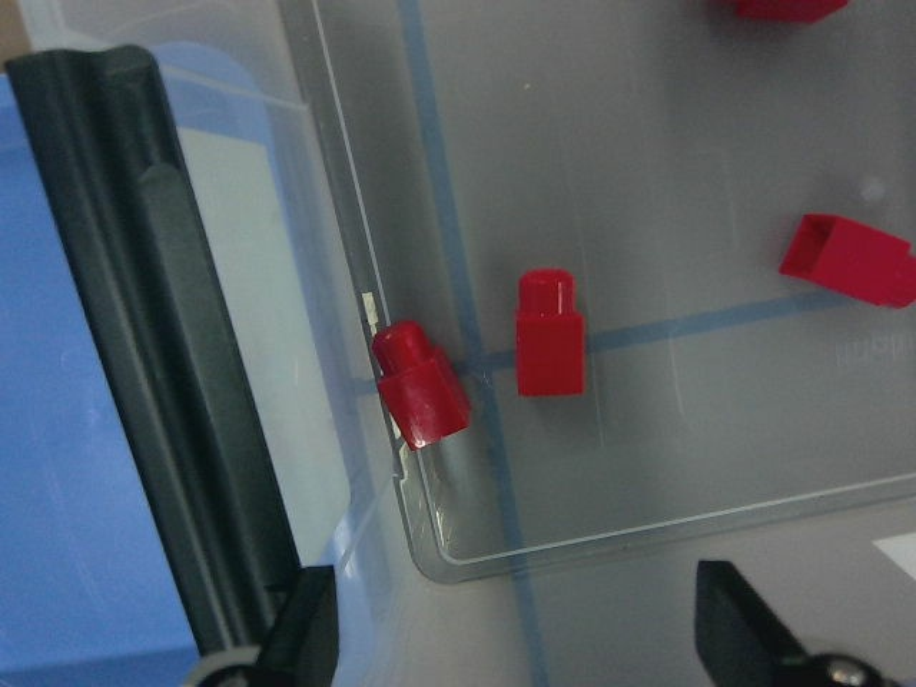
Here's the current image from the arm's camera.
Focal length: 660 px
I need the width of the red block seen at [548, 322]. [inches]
1.2 inches
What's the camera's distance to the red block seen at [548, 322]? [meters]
0.303 meters
